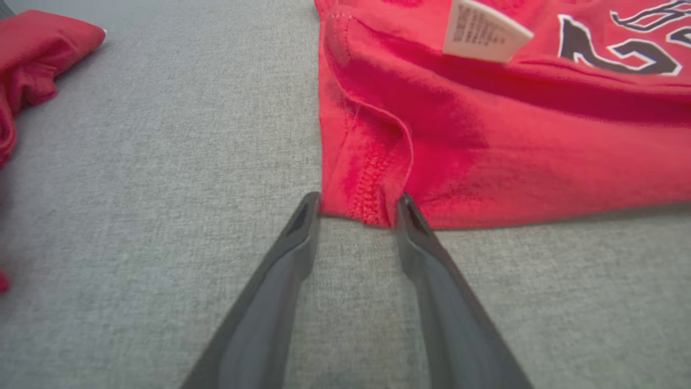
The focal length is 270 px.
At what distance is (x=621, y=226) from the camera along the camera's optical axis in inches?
3.81

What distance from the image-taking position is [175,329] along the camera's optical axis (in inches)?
3.41

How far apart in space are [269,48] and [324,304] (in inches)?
6.46

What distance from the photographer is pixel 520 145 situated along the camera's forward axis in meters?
0.10

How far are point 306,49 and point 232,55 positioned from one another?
0.163 feet

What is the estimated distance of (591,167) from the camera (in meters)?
0.09

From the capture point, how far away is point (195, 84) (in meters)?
0.16

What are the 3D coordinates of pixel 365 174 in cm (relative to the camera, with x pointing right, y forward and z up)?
(0.9, 11.2, 0.5)

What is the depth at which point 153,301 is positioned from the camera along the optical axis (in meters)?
0.09

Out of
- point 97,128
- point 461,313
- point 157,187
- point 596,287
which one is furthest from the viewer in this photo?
point 97,128

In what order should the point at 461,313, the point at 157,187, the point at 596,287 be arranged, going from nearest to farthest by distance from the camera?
the point at 461,313
the point at 596,287
the point at 157,187

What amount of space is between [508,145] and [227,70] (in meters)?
0.16

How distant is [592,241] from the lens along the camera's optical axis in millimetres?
95

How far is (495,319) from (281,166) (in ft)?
0.33

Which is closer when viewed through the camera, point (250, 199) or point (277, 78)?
point (250, 199)

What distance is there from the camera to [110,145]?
0.14 meters

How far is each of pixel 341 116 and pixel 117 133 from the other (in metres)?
0.12

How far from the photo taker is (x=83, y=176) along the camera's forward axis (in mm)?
124

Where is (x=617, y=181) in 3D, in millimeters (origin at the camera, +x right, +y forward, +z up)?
(101, 93, 2)

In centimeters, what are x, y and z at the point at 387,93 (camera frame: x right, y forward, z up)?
(1.9, 11.6, 4.1)

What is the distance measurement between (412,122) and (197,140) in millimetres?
105

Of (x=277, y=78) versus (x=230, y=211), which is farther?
(x=277, y=78)
